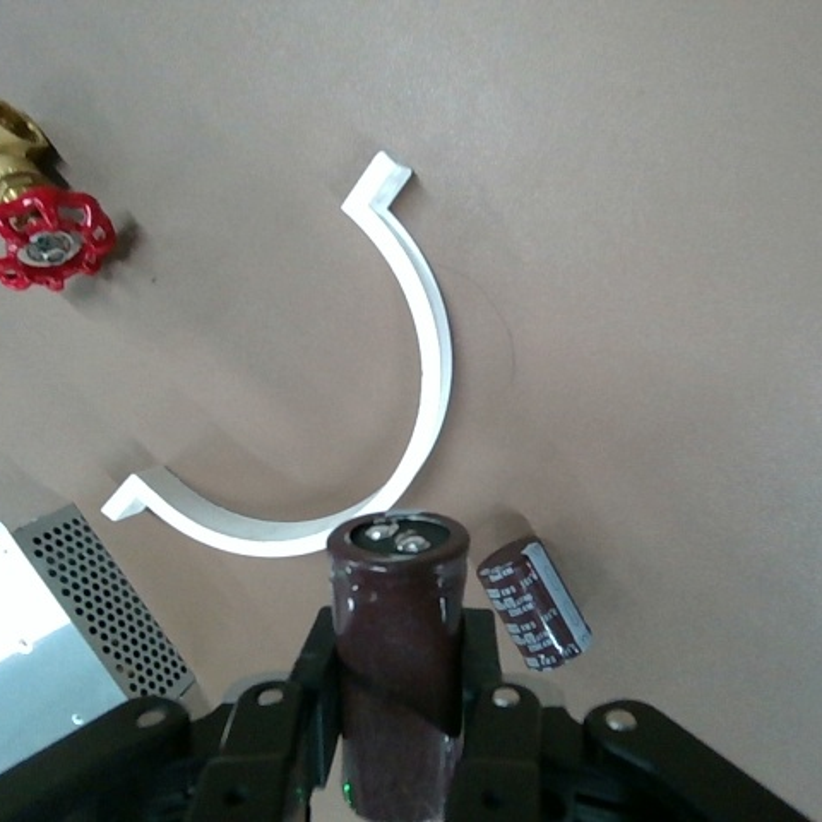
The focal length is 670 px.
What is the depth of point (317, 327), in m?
0.281
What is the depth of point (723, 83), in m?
0.233
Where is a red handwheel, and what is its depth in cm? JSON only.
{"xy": [41, 238], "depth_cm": 26.1}
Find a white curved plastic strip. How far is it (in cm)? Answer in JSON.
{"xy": [156, 492], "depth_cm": 28.9}
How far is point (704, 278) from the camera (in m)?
0.248
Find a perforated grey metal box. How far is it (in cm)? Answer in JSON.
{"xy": [26, 632], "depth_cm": 29.8}
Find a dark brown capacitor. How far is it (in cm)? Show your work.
Pixel: (399, 564)
Opposite edges: (343, 667), (458, 667)
Size in pixels = 458 - 343 = 115 px
Physical size ≈ 2.4 cm
Distance = focal length * physical size / size in pixels = 670 * 2.4 / 115 = 14.0 cm
